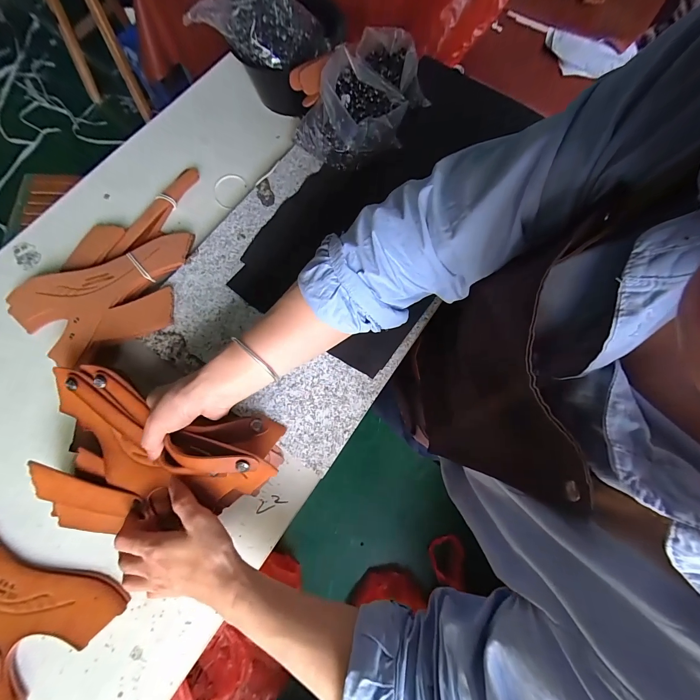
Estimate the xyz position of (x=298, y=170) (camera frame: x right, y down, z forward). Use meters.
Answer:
(-0.073, -0.253, 0.438)

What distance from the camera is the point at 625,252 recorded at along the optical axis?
0.160m

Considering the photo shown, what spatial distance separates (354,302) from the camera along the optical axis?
0.276 meters

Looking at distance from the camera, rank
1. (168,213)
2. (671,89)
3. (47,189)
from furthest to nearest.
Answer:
(47,189), (168,213), (671,89)

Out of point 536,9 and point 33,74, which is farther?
point 33,74

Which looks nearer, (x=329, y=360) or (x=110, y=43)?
(x=329, y=360)

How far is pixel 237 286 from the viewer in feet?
1.292

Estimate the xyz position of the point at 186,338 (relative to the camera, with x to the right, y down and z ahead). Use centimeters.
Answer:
(-19.6, -1.3, 37.2)

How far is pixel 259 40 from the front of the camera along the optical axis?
39.2 cm

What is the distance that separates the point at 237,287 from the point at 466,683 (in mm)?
419

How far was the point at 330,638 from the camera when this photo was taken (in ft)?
0.837

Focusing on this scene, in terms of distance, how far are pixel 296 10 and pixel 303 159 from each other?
17.8cm

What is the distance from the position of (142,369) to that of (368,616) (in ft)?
1.160

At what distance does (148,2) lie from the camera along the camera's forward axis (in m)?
0.671

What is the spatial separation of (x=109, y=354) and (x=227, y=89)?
15.82 inches

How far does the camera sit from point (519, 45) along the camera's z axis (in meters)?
0.616

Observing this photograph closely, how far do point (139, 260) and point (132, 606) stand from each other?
388mm

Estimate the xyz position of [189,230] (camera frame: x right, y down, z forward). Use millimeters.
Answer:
(-226, -169, 437)

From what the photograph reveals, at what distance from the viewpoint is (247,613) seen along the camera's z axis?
0.822 ft

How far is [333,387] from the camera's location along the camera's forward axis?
1.183 feet

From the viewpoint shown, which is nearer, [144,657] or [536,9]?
[144,657]

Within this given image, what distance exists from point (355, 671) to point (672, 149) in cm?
37.0

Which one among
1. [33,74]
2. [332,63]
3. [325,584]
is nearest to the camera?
[332,63]
